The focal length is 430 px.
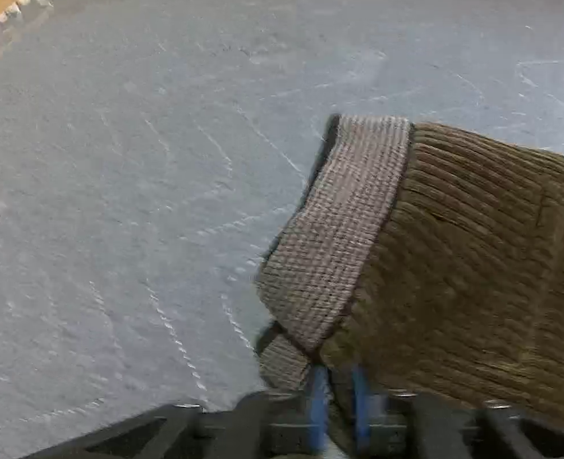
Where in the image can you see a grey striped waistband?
(345, 229)

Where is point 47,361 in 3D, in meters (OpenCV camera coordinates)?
(-0.135, 0.069, 0.208)

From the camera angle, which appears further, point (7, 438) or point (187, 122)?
point (187, 122)

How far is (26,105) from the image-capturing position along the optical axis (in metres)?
0.397

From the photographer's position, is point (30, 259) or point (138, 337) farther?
point (30, 259)

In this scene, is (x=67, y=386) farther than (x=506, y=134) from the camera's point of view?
No

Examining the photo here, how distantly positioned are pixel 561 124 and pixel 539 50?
0.138 m

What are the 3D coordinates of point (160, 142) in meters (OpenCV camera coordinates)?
(-0.092, -0.066, 0.310)

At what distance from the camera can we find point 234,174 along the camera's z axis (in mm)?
278

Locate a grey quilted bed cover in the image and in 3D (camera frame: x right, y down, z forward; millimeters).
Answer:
(151,144), at (-100, -65, 311)

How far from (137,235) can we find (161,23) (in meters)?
0.331

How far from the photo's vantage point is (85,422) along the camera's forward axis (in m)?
0.183

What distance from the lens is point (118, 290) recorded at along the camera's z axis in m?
0.231

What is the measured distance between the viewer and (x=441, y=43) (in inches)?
14.76

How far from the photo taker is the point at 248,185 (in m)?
0.271

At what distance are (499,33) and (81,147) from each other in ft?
1.409

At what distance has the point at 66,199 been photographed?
28.7 centimetres

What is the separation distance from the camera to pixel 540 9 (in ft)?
1.465

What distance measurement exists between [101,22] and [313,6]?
0.291 metres
